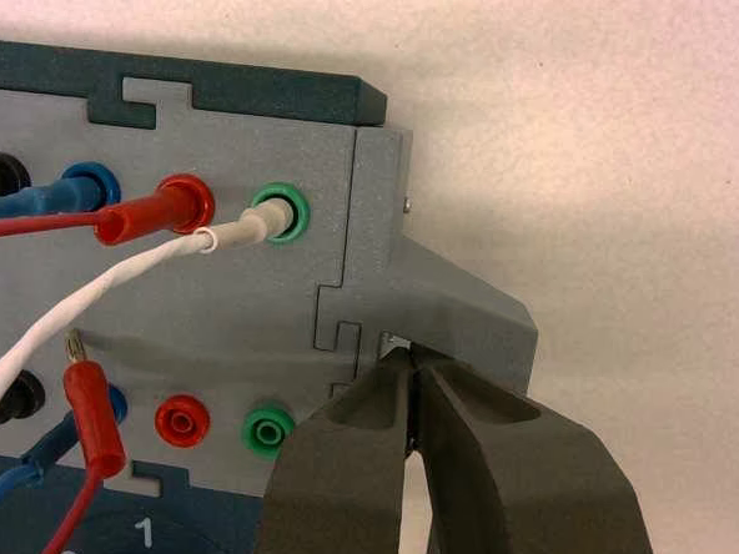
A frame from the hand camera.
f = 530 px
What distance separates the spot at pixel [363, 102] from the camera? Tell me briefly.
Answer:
Looking through the camera, the spot at pixel [363, 102] is about 0.124 m away.
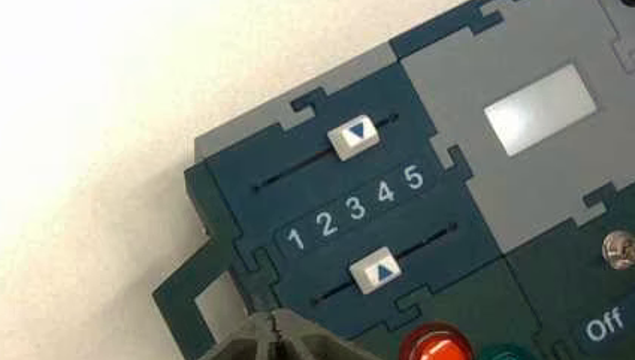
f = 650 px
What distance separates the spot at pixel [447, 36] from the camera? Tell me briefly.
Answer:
Looking through the camera, the spot at pixel [447, 36] is about 0.313 m away.
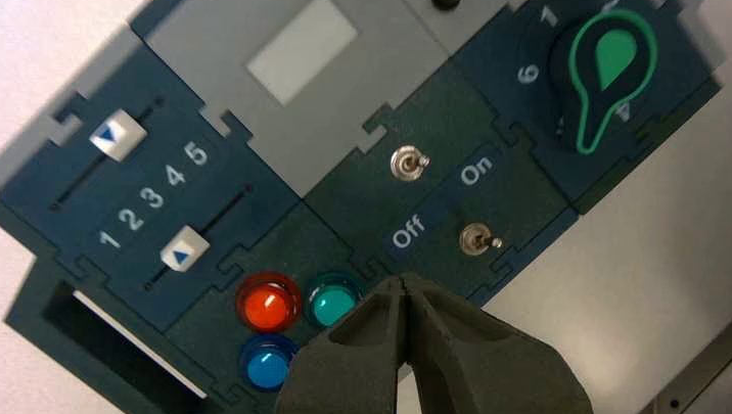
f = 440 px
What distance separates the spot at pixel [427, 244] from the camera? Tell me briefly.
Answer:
Looking through the camera, the spot at pixel [427, 244] is about 0.230 m away.
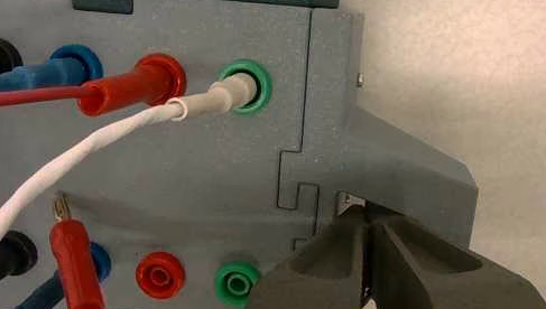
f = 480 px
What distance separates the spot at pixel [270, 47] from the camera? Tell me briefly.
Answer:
Looking through the camera, the spot at pixel [270, 47] is about 0.121 m away.
